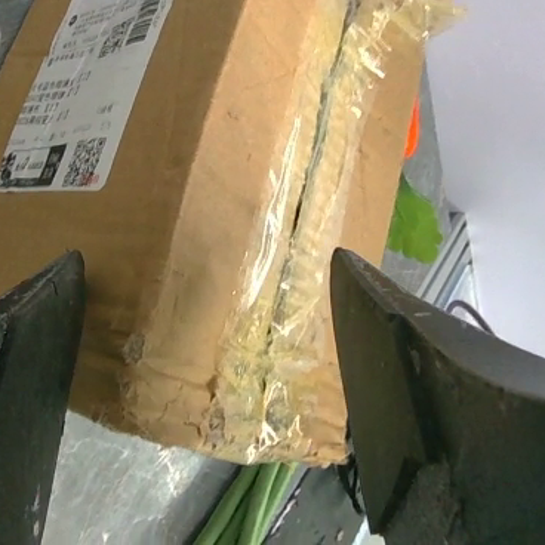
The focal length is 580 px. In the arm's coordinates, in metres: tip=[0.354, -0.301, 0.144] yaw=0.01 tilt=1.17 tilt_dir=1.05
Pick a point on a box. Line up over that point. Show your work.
Box: pixel (176, 131)
Spot straight below the gripper: (205, 266)
Gap right in the image ≈ -0.003 m
Gap up in the image ≈ 0.036 m
Image right, in the arm's axes = (cos(yaw), sin(yaw)) = (cos(0.01), sin(0.01)) = (1.000, 0.010)
Image up, in the arm's axes = (-sin(yaw), cos(yaw)) = (-0.010, 1.000)
Move = gap right * image right + gap up * image up = -0.003 * (1.000, 0.010) + 0.036 * (-0.010, 1.000) = (-0.003, 0.036) m
Target = tip + move = (0.354, -0.301) + (-0.003, 0.036) = (0.351, -0.265) m
Distance to move = sqrt((-0.003)^2 + 0.036^2) = 0.036 m
Lined up before the move (within 0.02 m)? 0.036 >= 0.02, so no
